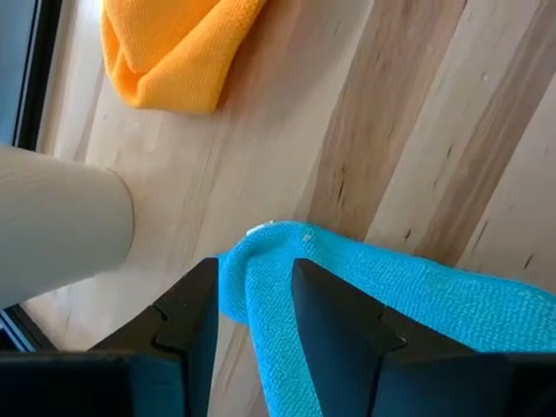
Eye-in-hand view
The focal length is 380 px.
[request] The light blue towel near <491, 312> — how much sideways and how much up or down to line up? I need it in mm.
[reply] Needs 91 mm to the right and 30 mm down to point at the light blue towel near <491, 312>.
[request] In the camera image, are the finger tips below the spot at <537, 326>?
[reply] No.
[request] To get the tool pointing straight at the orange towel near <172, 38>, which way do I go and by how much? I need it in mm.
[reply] Translate 46 mm to the left and 78 mm up.
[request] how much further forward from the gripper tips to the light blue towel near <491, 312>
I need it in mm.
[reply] 25 mm from the fingertips.
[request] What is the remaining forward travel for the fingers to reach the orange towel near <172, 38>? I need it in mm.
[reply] I'd say 163 mm.
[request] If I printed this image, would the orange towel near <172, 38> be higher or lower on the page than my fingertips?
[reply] The orange towel near <172, 38> is higher in the image.
